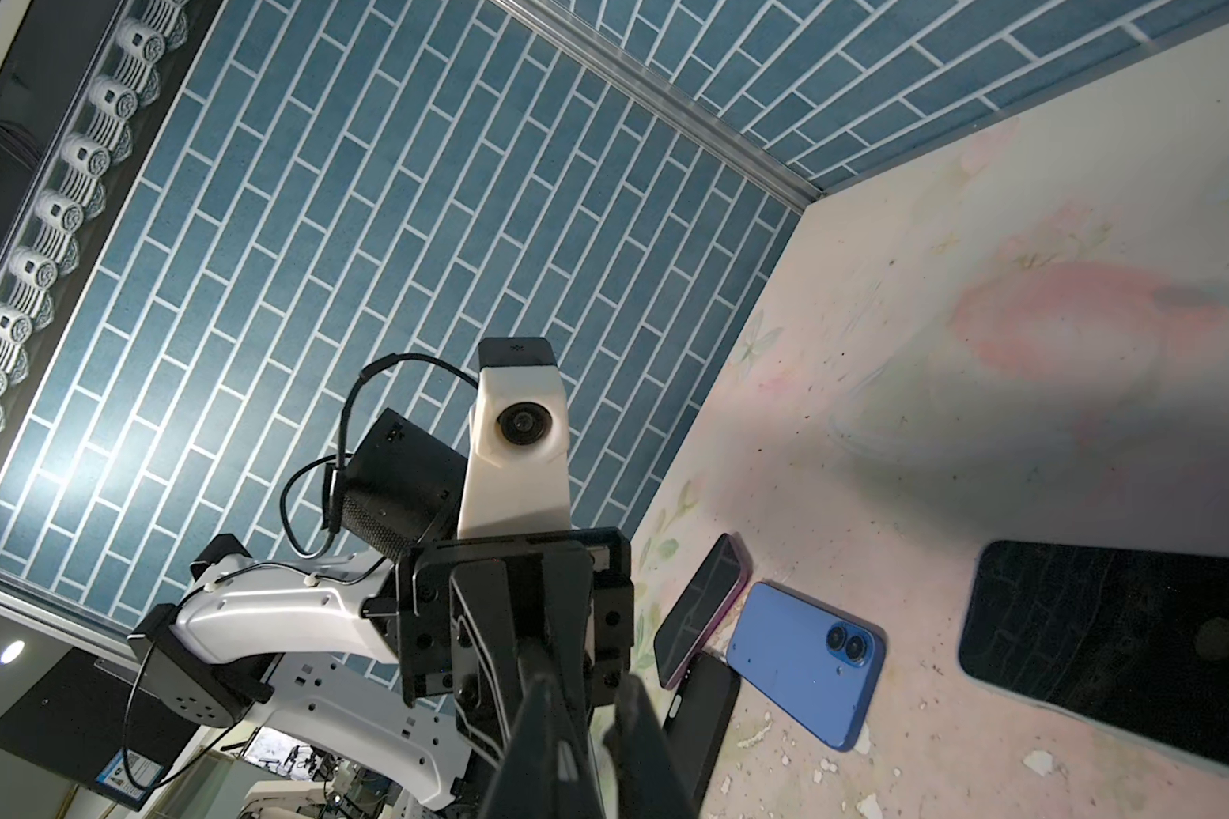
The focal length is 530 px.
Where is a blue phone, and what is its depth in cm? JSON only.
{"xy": [804, 666], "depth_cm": 37.6}
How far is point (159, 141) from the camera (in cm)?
71.5
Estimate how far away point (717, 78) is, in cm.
69.5
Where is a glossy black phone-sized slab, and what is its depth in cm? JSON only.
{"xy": [1140, 657], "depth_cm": 21.7}
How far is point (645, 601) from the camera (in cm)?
65.9
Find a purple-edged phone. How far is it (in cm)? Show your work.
Pixel: (705, 608)
Edges: (658, 672), (743, 544)
Size in pixels = sqrt((743 - 658)^2 + (672 - 544)^2) = 154 px
Actual size ≈ 15.3 cm
Distance from the camera = focal length * actual size / size in pixels = 530 * 15.3 / 154 = 52.7 cm
